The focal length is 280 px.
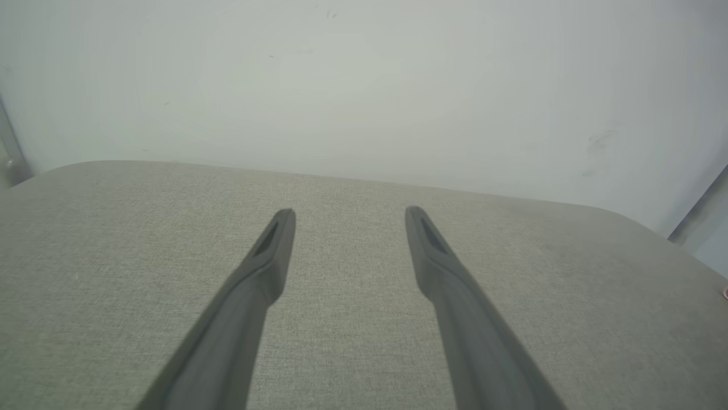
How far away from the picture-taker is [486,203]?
482 millimetres

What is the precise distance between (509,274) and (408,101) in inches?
16.87

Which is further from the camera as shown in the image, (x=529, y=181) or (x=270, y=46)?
(x=529, y=181)

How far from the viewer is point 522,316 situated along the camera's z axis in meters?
0.27

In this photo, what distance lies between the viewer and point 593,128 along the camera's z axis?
703mm

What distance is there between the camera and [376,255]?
306 millimetres

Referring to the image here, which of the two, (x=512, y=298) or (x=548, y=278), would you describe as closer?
(x=512, y=298)

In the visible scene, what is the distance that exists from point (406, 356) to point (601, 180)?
2.911 ft

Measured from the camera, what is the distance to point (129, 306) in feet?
0.68

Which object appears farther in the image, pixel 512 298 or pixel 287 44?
pixel 287 44

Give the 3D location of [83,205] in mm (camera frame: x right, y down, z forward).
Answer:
(-319, 12, 303)

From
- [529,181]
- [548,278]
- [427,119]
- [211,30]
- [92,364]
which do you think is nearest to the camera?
[92,364]

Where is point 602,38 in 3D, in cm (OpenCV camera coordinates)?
(53.1, -35.1, 59.5)

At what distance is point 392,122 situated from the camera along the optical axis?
2.074 feet

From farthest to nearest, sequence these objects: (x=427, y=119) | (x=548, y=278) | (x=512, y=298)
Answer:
(x=427, y=119) > (x=548, y=278) > (x=512, y=298)

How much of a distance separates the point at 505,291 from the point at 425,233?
0.26m

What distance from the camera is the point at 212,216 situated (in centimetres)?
32.0

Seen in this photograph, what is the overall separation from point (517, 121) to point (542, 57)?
14.5 cm

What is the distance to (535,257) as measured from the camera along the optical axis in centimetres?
35.5

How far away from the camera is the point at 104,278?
22.4 cm

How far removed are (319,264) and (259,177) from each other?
0.22 metres

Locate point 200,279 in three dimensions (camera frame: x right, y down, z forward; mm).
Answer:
(-142, 73, 240)

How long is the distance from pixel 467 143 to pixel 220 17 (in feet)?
1.91
